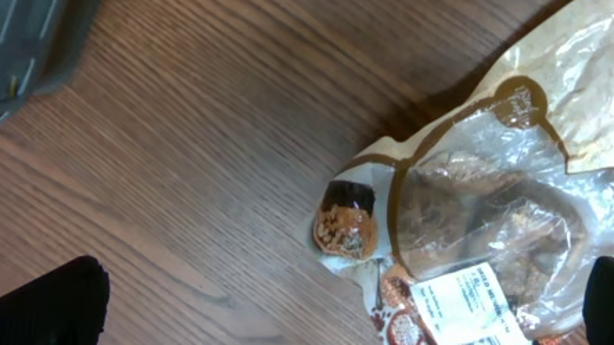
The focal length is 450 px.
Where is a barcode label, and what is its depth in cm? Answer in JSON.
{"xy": [467, 316], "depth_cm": 20.8}
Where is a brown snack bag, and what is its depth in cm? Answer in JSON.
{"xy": [603, 155], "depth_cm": 18.4}
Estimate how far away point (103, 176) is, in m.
0.265
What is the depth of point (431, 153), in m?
0.199
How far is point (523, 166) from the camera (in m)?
0.196
